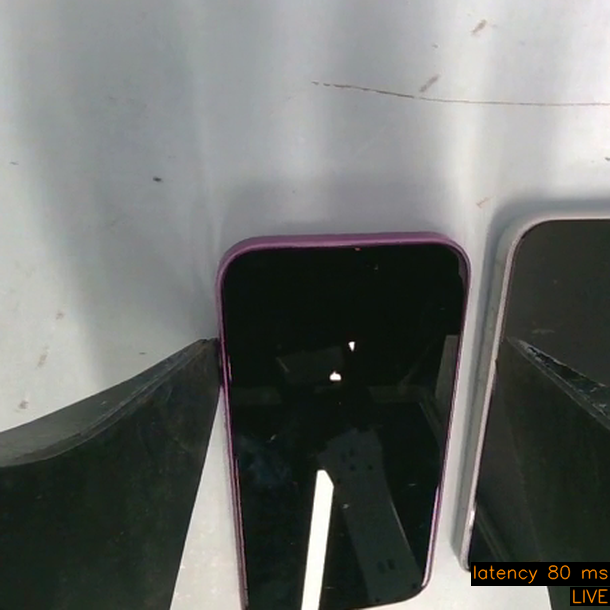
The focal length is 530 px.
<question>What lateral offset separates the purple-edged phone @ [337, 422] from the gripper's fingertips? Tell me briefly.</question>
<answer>Maybe 0.7 cm to the left.</answer>
